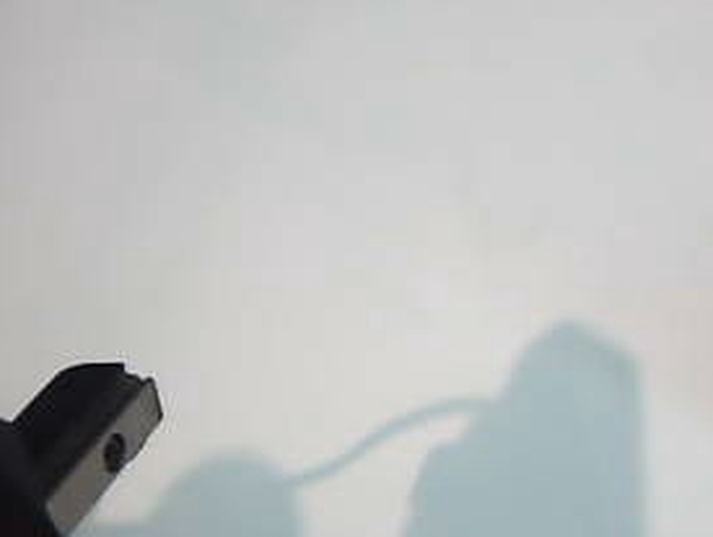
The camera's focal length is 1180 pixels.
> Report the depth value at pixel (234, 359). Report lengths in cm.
approximately 36 cm
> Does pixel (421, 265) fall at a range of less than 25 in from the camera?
yes
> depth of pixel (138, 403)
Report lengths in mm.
approximately 195 mm
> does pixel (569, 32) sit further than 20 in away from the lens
no
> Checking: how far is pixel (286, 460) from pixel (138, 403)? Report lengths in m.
approximately 0.14 m
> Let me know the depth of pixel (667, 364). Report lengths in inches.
approximately 10 in
